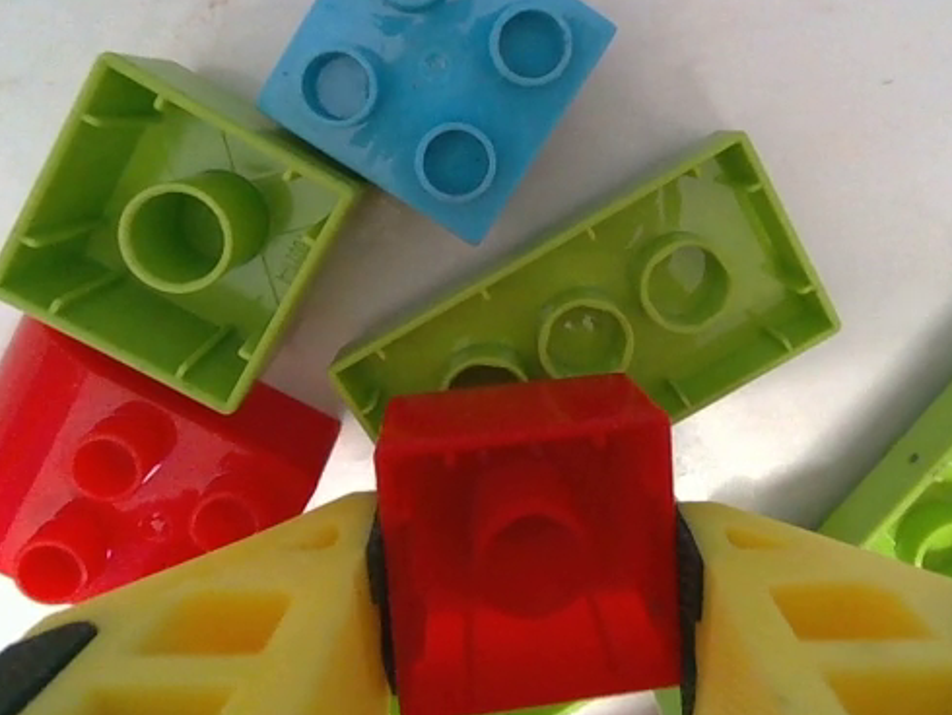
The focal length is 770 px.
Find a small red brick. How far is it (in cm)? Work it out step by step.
Position in the image: (525, 527)
Endpoints: (383, 557), (676, 537)
Apparent span = √((676 - 383)² + (557 - 537)²) = 294 px
Actual span ≈ 3.1 cm
Distance = focal length · actual span / apparent span = 770 · 3.1 / 294 = 8.1 cm
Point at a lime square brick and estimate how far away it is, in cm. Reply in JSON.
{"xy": [171, 226], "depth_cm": 9.5}
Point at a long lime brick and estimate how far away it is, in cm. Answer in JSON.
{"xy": [587, 290], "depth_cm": 10.5}
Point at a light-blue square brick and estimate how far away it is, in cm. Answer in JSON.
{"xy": [438, 57], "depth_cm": 9.0}
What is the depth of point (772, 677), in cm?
5.8
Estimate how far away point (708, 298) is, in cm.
10.7
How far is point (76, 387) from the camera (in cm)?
9.7
